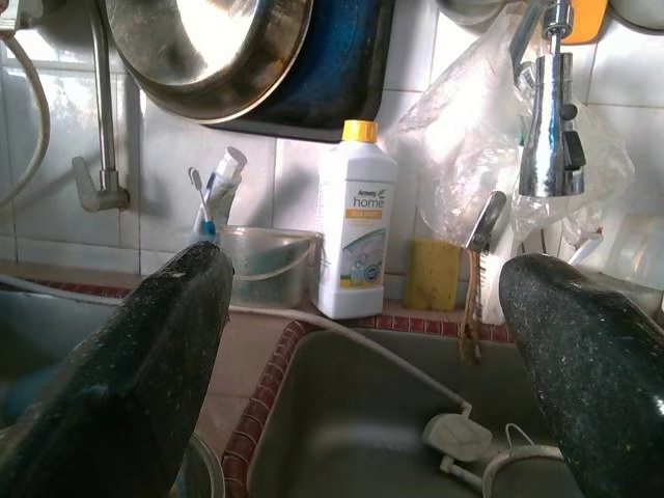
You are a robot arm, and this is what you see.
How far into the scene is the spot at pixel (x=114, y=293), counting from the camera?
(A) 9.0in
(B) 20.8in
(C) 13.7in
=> (B) 20.8in
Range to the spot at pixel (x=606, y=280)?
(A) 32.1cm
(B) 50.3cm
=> (B) 50.3cm
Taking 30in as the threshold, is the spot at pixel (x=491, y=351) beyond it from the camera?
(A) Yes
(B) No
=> (B) No
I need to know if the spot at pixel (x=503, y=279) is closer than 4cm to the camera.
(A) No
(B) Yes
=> (A) No
